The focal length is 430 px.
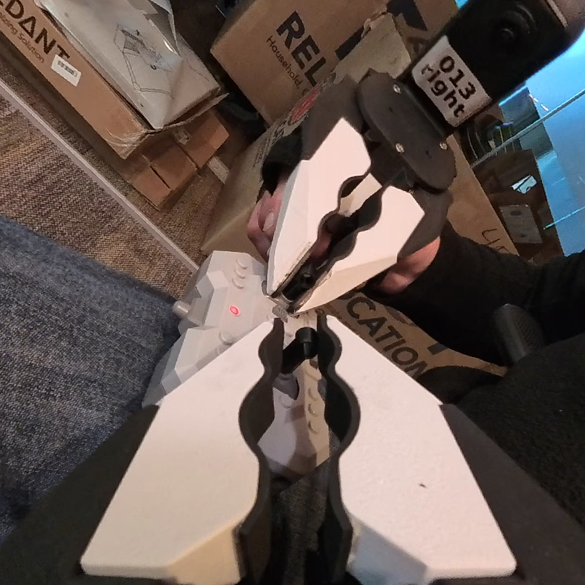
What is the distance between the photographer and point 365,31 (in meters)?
1.488

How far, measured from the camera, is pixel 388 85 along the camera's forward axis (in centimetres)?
25.8

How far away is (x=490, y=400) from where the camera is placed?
0.228 metres

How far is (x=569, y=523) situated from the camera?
63mm

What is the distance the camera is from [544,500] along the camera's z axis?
0.219 feet

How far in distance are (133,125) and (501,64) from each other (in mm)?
1093

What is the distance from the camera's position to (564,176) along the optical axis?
1100 mm

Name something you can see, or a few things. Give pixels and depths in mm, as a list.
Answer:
- short black control stick [306,346]: 145 mm
- grey handheld controller [214,298]: 159 mm

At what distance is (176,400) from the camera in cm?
9.3

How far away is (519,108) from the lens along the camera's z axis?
5.063ft

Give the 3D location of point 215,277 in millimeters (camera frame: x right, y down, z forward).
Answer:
(-29, -3, 168)

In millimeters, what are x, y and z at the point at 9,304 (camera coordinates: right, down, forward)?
(-84, 6, 131)
